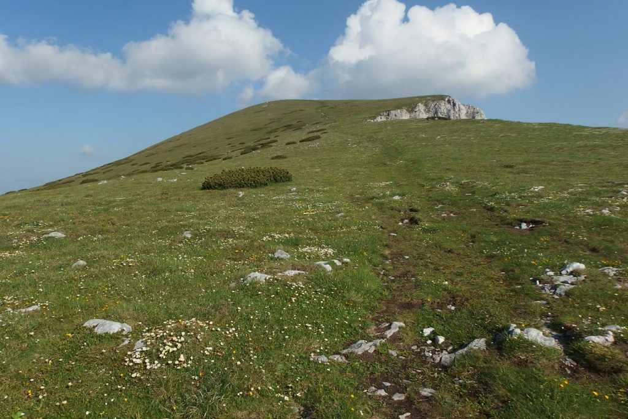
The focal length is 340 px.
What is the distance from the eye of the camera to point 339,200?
90.8 ft

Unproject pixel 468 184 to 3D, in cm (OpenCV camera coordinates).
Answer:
(1339, -218, 2983)

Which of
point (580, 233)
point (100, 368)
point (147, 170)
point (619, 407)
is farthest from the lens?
point (147, 170)

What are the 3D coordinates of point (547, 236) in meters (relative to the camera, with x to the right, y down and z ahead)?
(12.05, 1.39, 17.75)

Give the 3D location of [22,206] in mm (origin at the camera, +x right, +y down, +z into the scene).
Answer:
(-25346, -267, 29938)

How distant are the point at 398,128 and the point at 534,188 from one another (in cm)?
4089

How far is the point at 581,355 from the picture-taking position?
28.2 feet

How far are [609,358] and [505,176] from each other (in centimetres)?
2593

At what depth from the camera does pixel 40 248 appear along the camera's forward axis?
18.4m

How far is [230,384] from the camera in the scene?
26.4 feet

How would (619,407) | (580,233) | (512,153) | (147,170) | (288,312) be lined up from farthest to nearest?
(147,170)
(512,153)
(580,233)
(288,312)
(619,407)

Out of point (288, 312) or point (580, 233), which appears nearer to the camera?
point (288, 312)

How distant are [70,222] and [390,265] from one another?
22.1 m

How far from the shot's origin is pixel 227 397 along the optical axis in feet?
25.4

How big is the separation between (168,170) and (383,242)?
1641 inches

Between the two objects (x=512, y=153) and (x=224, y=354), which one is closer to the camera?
(x=224, y=354)

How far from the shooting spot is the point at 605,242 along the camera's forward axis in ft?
52.5

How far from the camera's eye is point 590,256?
1471 centimetres

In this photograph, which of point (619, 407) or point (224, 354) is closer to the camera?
point (619, 407)

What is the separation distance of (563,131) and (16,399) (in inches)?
2439

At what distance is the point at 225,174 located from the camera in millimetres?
36656

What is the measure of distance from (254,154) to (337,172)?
70.0 feet

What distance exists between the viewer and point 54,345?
368 inches
